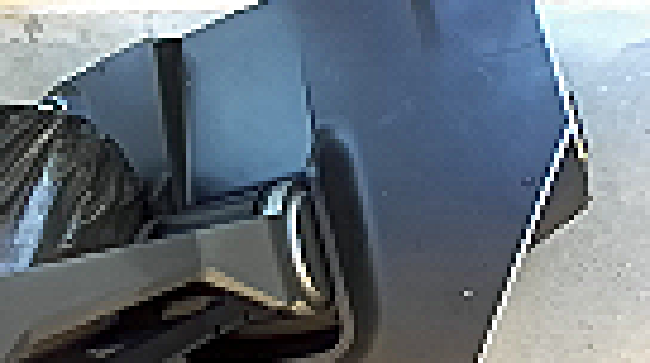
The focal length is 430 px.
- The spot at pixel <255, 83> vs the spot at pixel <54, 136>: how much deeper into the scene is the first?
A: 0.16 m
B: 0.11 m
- A
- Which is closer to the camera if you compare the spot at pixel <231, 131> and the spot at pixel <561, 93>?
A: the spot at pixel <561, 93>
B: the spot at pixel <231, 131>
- A
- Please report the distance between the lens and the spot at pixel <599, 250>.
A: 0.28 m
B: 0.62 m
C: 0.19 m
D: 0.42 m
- B
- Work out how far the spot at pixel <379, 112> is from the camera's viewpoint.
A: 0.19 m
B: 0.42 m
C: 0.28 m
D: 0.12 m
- B
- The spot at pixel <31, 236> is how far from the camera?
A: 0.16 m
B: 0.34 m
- B
